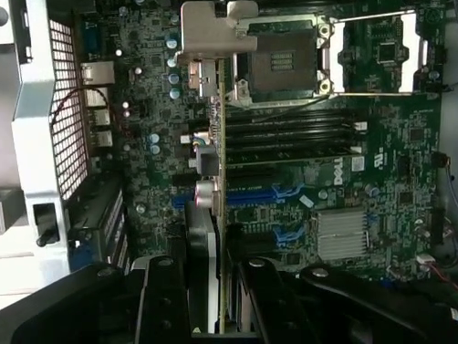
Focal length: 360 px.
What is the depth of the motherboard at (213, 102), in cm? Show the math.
Actual span ≈ 30.6 cm
Edges: (86, 97), (439, 112)
Apparent span = √((439 - 86)² + (112 - 97)²) = 353 px
Distance = focal length · actual span / apparent span = 360 · 30.6 / 353 = 31.2 cm
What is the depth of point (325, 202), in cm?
32.6
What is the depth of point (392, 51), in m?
0.305
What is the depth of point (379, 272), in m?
0.339
